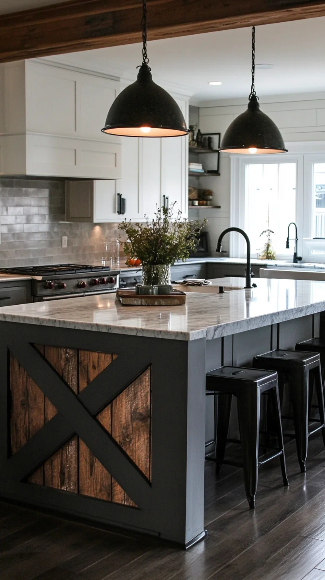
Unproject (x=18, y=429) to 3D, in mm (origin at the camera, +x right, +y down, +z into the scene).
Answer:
(-699, 676, 3330)

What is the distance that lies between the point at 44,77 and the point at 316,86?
3.10 meters

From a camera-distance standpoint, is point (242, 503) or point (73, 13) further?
point (73, 13)

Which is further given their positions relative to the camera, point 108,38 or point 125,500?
point 108,38

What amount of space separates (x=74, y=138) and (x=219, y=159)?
2.80 metres

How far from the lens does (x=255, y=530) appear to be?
3010mm

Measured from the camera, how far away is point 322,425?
13.7 feet

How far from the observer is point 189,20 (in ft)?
13.9

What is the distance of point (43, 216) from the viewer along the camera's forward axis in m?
6.43

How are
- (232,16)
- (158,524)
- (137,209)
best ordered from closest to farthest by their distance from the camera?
(158,524), (232,16), (137,209)

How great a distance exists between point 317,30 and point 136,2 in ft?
5.01

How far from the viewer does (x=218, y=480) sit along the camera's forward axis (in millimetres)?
3635

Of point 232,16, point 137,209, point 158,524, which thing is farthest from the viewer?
point 137,209

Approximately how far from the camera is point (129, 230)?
378 centimetres

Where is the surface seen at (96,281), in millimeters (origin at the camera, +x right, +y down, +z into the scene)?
(-587, -79, 6078)

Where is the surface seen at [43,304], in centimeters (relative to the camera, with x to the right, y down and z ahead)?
(-64, 8, 371)

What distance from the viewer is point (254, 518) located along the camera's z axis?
10.3 feet

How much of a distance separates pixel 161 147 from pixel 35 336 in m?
4.60

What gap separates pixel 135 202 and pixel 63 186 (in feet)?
2.69

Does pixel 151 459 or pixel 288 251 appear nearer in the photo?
pixel 151 459

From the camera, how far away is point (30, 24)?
486 centimetres

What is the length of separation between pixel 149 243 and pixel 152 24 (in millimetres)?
1557

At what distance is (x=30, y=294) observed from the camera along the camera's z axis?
5.52 m
